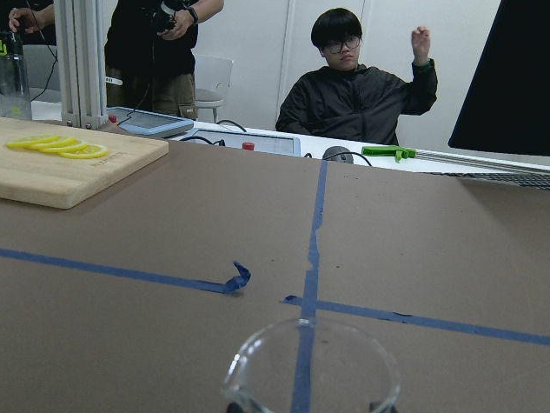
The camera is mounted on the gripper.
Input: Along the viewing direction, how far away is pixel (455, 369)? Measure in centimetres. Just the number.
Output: 23.9
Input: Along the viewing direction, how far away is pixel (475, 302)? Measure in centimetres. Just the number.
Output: 31.0
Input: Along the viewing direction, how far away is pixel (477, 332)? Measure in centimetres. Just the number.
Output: 27.4
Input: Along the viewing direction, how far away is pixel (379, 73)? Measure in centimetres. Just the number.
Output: 176.6
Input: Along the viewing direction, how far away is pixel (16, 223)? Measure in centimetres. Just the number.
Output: 35.0
